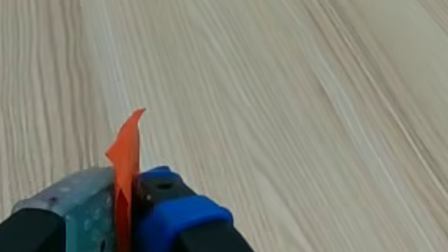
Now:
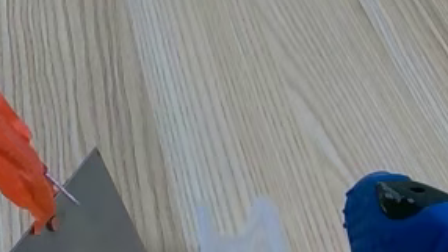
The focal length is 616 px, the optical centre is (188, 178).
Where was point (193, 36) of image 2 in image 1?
[165, 121]
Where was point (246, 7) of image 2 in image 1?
[215, 92]
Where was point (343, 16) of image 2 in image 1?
[306, 99]
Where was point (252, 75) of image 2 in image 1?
[221, 158]
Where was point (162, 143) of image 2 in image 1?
hidden
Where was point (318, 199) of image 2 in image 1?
out of view
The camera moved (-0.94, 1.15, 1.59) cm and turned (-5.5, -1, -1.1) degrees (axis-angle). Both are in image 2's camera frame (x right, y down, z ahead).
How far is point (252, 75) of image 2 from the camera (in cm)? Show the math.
Match in image 1: (221, 158)
Lens distortion: small
Without the rotation = (221, 158) rotated by (5.5, 1, 1.1) degrees = (233, 99)
Shift in y = 99 - 75 = 24 px
Pixels from centre = 99 - 178 = -79 px
Depth = (focal length · move down - pixels from centre · move ahead) / shift = (616 · 1.15 - (-79) · 1.59) / 24 = (708.4 - (-125.61)) / 24 = 834.01 / 24 = 34.8 cm
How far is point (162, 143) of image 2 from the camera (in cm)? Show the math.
Match in image 1: hidden, so can't triangulate
Estimated depth ≈ 31.4 cm
